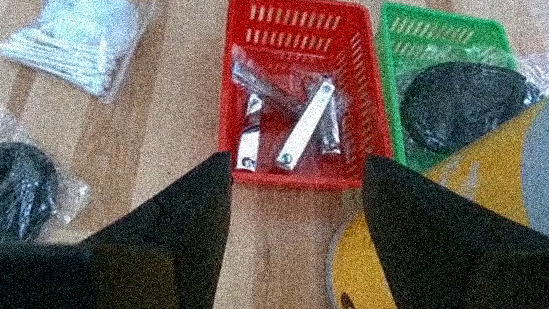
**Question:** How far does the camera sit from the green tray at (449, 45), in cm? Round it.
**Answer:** 34

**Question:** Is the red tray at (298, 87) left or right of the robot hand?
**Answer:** right

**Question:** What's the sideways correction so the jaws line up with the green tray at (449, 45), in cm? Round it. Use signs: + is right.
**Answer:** 16

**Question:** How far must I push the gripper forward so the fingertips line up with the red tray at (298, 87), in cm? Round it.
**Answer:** 22

